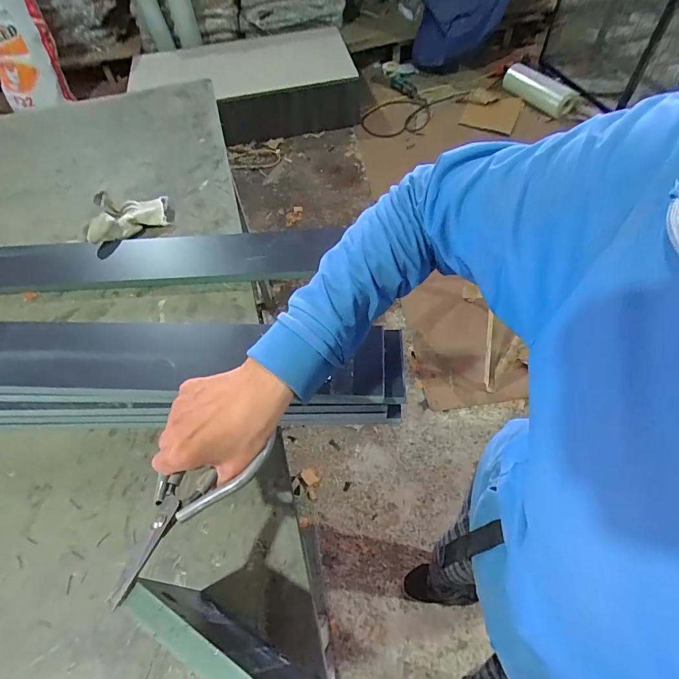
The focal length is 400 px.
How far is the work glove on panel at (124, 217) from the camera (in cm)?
68.4
